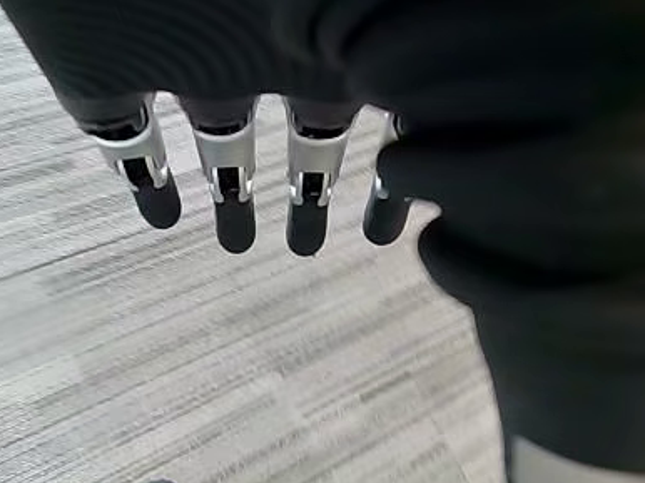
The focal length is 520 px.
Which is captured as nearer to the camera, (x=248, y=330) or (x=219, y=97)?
(x=219, y=97)

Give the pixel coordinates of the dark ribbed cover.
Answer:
[405,24]

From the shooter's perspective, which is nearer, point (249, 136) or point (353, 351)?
point (249, 136)

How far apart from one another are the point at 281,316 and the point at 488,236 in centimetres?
57.7

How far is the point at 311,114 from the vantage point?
0.369ft

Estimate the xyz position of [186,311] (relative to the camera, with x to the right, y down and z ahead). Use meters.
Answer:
(-0.161, 0.083, 0.598)

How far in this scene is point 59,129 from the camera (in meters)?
0.616

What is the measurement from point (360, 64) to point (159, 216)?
12.5 cm

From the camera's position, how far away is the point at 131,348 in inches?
22.25

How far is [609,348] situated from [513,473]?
0.034 metres

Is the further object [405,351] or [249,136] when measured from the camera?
[405,351]

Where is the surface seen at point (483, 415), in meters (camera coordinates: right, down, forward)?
(0.211, 0.229, 0.683)

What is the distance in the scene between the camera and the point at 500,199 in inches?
2.55

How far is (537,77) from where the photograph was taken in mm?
57

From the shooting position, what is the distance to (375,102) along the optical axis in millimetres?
74

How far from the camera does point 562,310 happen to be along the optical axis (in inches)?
2.53

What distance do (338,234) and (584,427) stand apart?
0.629 metres

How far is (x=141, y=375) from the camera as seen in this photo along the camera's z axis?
0.559 metres
